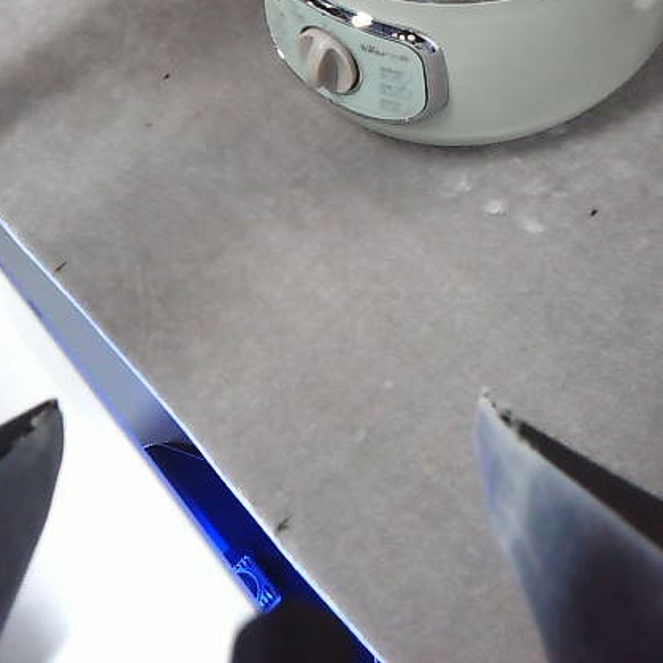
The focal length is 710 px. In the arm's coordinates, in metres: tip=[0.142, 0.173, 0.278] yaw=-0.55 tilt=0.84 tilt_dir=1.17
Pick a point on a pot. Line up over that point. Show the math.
Pot: at (433, 61)
Going straight down, the gripper lands at: (365, 573)
Offset right in the picture: about 0.049 m
Offset up in the picture: about 0.226 m
Picture right, in the arm's axes = (cos(yaw), sin(yaw)) = (cos(-0.55), sin(-0.55)) = (0.853, -0.523)
Picture up, in the arm's axes = (-sin(yaw), cos(yaw)) = (0.523, 0.853)
Move = offset right * picture right + offset up * picture up = 0.049 * (0.853, -0.523) + 0.226 * (0.523, 0.853) = (0.160, 0.167) m
Goal = tip + move = (0.142, 0.173) + (0.160, 0.167) = (0.302, 0.340) m
Distance to move = sqrt(0.160^2 + 0.167^2) = 0.231 m
Already lined up (within 0.02 m)? 0.231 >= 0.02, so no
